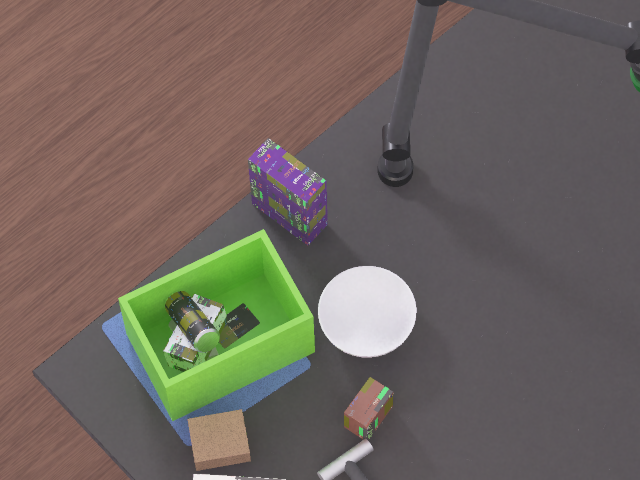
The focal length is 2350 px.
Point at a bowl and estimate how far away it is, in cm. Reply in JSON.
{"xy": [367, 311], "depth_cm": 447.6}
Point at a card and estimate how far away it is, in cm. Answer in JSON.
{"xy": [237, 325], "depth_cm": 446.6}
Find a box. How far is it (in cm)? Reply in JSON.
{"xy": [368, 409], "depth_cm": 431.2}
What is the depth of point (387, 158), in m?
4.490
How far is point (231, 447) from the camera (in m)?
4.316
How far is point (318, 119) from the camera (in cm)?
558.2
